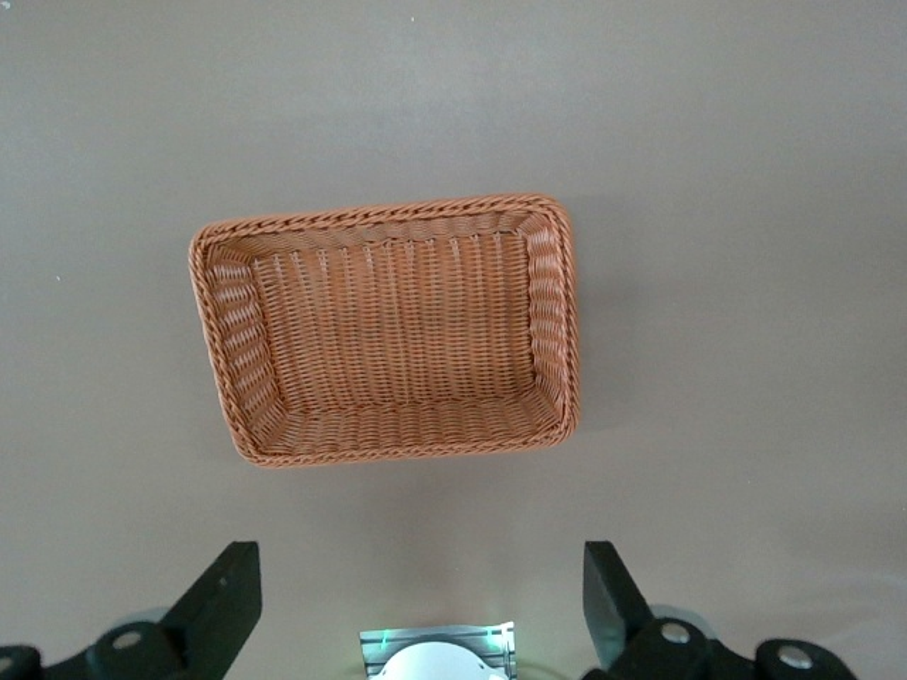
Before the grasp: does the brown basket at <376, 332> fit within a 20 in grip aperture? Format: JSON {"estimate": true}
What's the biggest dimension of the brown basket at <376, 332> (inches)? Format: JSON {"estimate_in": 13.3}
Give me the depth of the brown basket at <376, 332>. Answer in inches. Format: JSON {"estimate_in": 22.3}
